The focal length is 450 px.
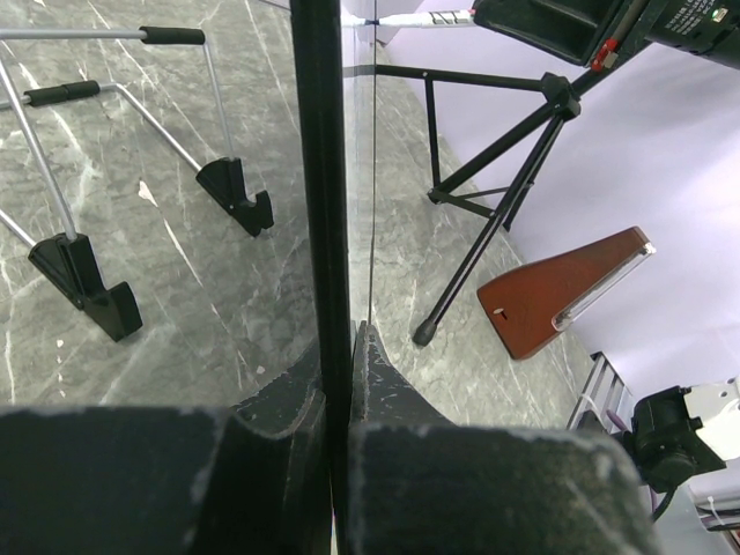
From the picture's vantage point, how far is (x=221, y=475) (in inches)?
1.24

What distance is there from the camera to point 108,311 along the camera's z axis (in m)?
0.265

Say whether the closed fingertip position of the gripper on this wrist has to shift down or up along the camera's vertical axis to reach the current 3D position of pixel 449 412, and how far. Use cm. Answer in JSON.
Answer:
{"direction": "down", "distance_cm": 11.4}

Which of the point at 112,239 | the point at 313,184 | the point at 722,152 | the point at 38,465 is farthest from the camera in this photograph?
the point at 722,152

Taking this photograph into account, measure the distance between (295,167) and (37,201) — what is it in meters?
0.250

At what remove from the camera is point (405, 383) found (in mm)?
96

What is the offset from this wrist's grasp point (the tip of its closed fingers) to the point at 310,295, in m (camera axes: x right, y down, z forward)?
(-0.046, -0.004, 0.258)

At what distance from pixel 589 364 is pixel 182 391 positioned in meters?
0.673

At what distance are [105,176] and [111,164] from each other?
0.013 metres

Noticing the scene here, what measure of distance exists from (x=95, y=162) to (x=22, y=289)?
0.381 ft

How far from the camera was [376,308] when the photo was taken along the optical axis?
0.458 metres

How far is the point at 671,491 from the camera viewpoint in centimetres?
48.6

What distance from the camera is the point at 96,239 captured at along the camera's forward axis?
302 mm

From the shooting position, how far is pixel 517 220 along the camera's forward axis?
0.824 meters

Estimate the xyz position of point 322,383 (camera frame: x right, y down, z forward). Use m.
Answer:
(-0.009, 0.021, 0.091)

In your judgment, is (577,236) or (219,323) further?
(577,236)

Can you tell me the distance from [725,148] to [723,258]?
161 millimetres

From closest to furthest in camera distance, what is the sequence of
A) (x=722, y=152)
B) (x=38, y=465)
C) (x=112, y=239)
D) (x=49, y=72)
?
(x=38, y=465) → (x=112, y=239) → (x=49, y=72) → (x=722, y=152)

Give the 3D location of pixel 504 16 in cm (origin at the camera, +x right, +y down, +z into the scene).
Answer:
(9.0, -17.5, 29.7)

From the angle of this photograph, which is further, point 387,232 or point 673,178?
point 673,178

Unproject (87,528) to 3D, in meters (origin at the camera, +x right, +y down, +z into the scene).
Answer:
(-0.018, 0.016, 0.029)

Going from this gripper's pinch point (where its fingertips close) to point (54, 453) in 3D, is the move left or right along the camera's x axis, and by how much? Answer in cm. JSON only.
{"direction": "left", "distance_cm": 1.6}

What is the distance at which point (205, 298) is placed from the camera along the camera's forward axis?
335 mm

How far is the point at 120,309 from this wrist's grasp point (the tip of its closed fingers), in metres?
0.181

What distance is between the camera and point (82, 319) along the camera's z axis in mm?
272

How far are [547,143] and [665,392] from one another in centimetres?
31.5

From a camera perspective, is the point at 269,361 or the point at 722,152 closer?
the point at 269,361
